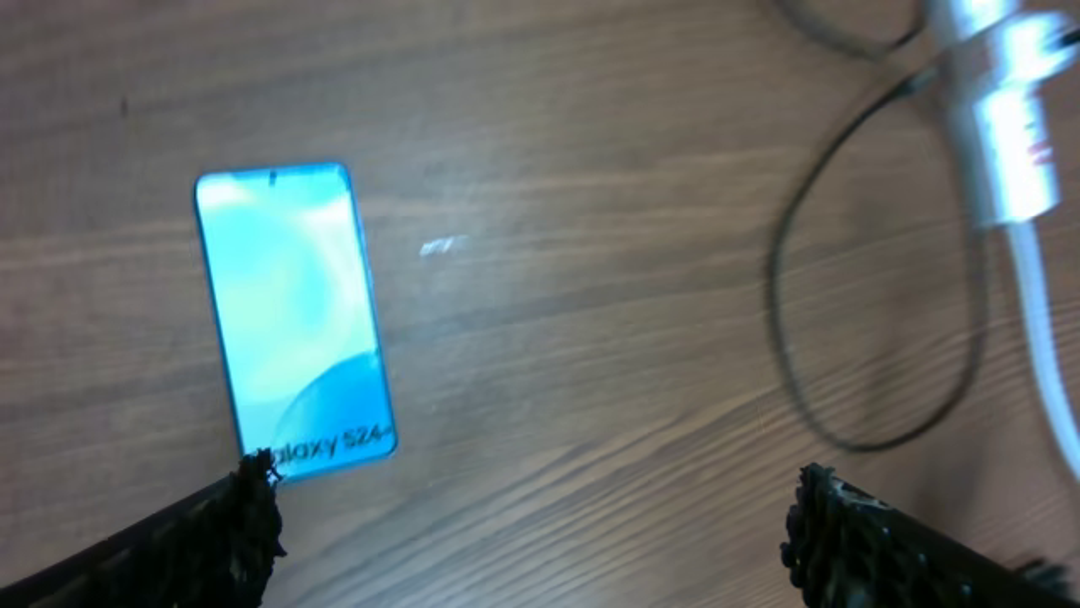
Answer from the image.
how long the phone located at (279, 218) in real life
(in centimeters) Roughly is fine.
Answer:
16 cm
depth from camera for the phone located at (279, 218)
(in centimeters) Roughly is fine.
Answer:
28 cm
